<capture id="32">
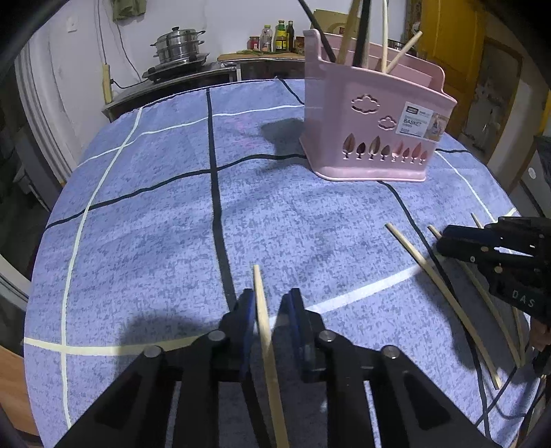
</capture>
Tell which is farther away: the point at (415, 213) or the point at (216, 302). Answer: point at (415, 213)
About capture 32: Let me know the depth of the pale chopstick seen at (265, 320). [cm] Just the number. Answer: 11.7
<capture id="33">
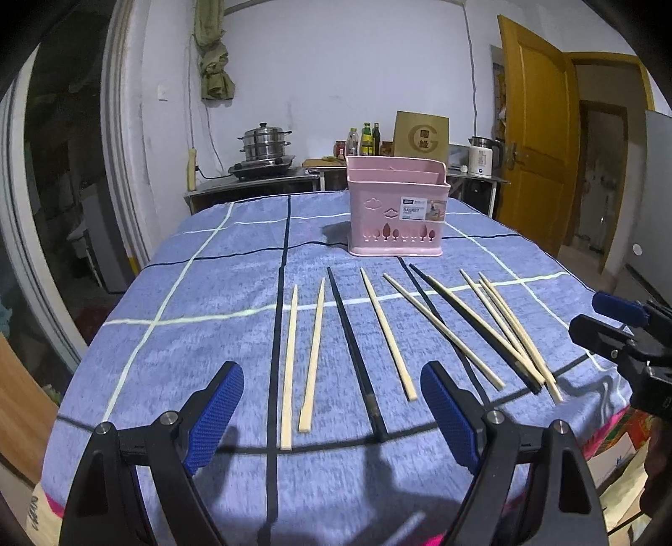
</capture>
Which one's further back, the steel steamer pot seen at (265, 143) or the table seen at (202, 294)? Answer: steel steamer pot
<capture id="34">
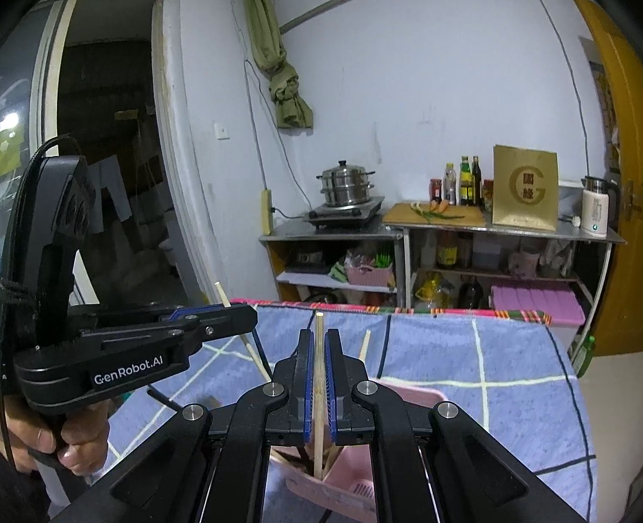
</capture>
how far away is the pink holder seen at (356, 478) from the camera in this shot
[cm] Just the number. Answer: 21.0
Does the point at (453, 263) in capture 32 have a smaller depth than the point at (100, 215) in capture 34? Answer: yep
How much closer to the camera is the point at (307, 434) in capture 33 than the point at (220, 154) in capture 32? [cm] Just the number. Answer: 5.5
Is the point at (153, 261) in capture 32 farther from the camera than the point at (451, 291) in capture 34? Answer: nope
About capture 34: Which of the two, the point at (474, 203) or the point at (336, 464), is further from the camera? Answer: point at (474, 203)
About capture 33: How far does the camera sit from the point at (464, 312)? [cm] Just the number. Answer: 25.7
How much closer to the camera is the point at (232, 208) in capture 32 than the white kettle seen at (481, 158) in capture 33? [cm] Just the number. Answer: 94.7
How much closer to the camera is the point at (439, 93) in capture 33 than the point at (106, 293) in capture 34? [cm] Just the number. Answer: 104.3
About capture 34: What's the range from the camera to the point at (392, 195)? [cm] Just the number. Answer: 143.6
